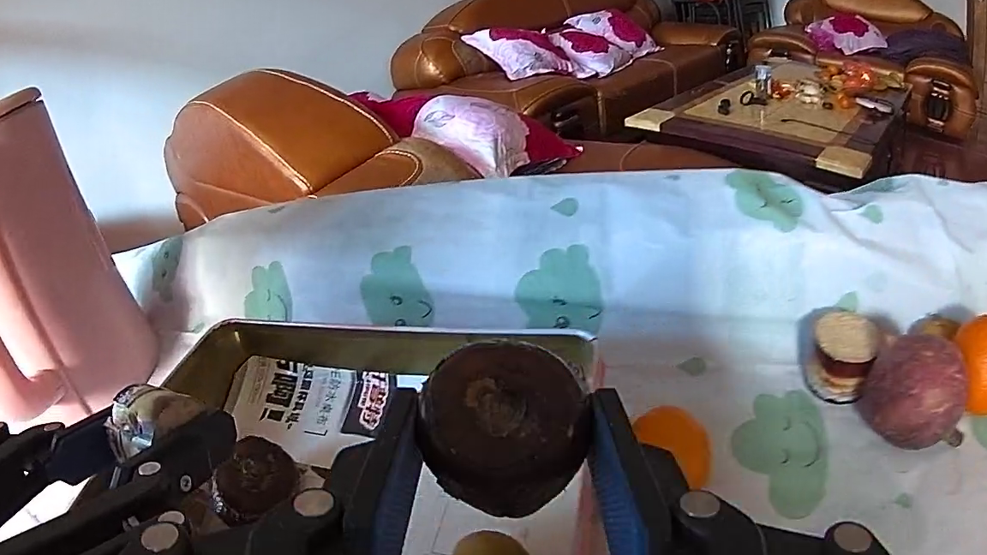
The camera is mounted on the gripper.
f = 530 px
The span of the dark round fruit at pixel (502, 429) from edge to edge is 3.6 centimeters.
